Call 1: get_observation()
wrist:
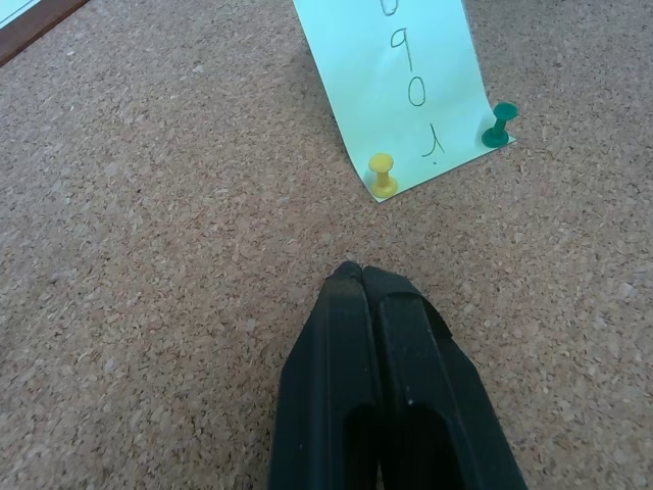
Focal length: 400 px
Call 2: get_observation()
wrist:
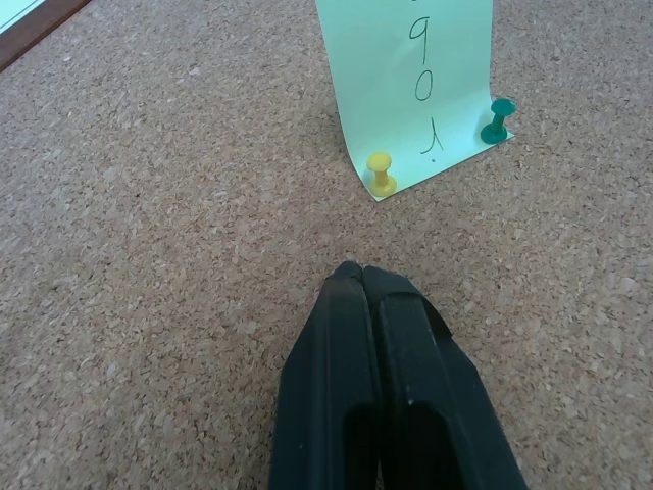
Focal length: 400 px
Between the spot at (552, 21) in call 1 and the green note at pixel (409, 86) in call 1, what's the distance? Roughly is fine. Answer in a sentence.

The estimated distance from the green note at pixel (409, 86) in call 1 to the spot at (552, 21) in call 1 is 8 centimetres.

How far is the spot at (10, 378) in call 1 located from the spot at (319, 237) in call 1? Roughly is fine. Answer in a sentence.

Between the spot at (10, 378) in call 1 and the spot at (319, 237) in call 1, the distance is 9 centimetres.

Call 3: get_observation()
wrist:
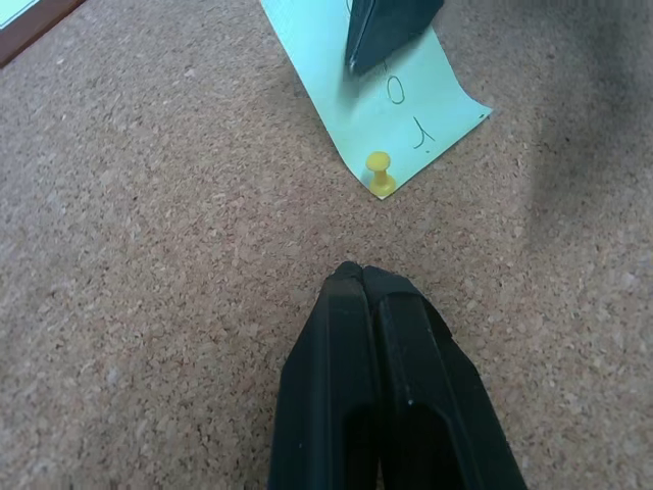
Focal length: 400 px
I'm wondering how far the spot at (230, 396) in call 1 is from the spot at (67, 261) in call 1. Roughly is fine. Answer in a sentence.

The real-world distance between the spot at (67, 261) in call 1 and the spot at (230, 396) in call 1 is approximately 6 centimetres.

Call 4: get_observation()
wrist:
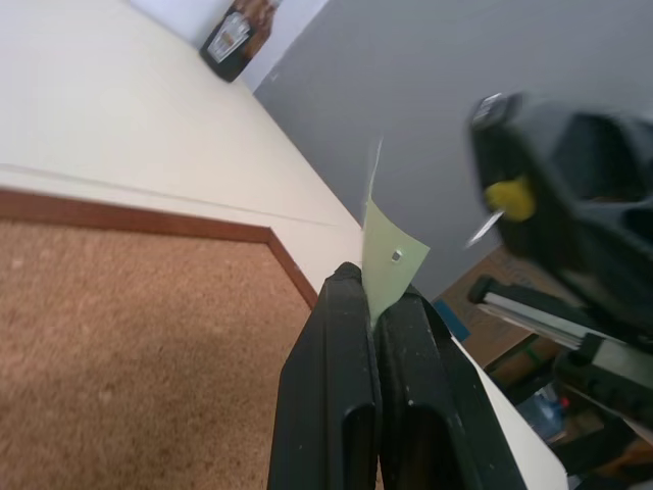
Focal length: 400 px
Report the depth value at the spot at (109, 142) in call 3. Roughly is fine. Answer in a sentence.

Seen from the camera, the spot at (109, 142) in call 3 lies at a depth of 14 centimetres.

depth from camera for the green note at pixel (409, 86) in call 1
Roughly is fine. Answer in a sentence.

Along the camera's viewing axis, the green note at pixel (409, 86) in call 1 is 13 centimetres out.

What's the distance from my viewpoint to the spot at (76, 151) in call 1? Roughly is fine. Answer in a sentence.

The estimated depth of the spot at (76, 151) in call 1 from the camera is 14 centimetres.

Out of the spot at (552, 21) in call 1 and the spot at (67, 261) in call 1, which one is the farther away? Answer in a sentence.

Looking at the spot at (552, 21) in call 1 and the spot at (67, 261) in call 1, the one further back is the spot at (552, 21) in call 1.

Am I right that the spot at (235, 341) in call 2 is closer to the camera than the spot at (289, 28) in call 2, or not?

Yes.

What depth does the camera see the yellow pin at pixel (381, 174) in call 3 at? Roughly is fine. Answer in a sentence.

The camera is separated from the yellow pin at pixel (381, 174) in call 3 by 11 centimetres.

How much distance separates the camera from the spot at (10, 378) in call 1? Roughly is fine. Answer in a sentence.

From where the picture was taken, the spot at (10, 378) in call 1 is about 10 centimetres away.

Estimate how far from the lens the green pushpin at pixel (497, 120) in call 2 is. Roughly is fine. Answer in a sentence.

Judging by eye, the green pushpin at pixel (497, 120) in call 2 is 12 centimetres from the camera.

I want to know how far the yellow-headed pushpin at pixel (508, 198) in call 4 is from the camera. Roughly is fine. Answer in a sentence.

The distance from the camera to the yellow-headed pushpin at pixel (508, 198) in call 4 is 7 centimetres.

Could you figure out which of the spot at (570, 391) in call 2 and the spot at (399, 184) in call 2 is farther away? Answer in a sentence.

From the camera's viewpoint, the farther of the spot at (570, 391) in call 2 and the spot at (399, 184) in call 2 is the spot at (399, 184) in call 2.

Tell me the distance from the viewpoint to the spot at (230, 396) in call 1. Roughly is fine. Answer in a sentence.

The z-distance from the camera to the spot at (230, 396) in call 1 is 10 centimetres.

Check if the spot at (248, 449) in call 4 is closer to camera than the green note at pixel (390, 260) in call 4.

No.

